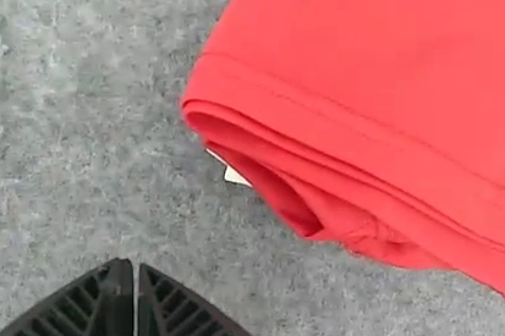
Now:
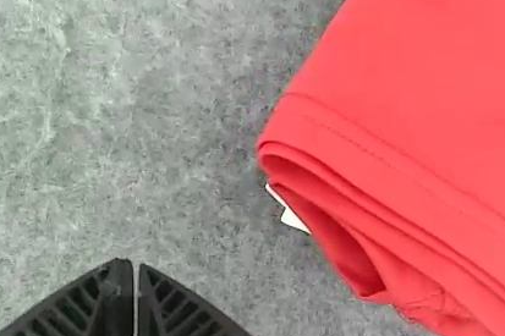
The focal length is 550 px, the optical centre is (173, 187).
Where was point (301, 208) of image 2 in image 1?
[238, 162]
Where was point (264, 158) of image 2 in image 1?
[189, 116]
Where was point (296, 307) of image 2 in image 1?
[260, 262]
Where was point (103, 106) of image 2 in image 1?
[46, 97]
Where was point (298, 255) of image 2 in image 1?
[255, 213]
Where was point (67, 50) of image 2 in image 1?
[4, 48]
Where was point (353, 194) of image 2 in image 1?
[275, 138]
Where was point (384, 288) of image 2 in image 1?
[324, 225]
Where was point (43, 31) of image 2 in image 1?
out of view
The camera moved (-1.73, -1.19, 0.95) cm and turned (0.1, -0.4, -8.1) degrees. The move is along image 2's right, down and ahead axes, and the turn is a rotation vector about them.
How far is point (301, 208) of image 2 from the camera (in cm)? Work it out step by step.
In image 1: (238, 162)
Lens distortion: small
Without the rotation = (238, 162) rotated by (-0.1, 0.4, 8.1) degrees = (245, 173)
Disparity in x = 245 - 301 = -56 px
Pixels from centre = 245 - 173 = 72 px
Depth = (focal length × move right - pixels from centre × move ahead) / disparity = (550 × (-1.73) - 72 × 0.95) / (-56) = (-951.5 - 68.4) / (-56) = -1019.9 / (-56) = 18.2 cm
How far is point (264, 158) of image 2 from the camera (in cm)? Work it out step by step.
In image 1: (189, 116)
Lens distortion: small
Without the rotation = (189, 116) rotated by (-0.1, 0.4, 8.1) degrees = (203, 120)
Disparity in x = 203 - 264 = -61 px
Pixels from centre = 203 - 173 = 30 px
Depth = (focal length × move right - pixels from centre × move ahead) / disparity = (550 × (-1.73) - 30 × 0.95) / (-61) = (-951.5 - 28.5) / (-61) = -980 / (-61) = 16.1 cm
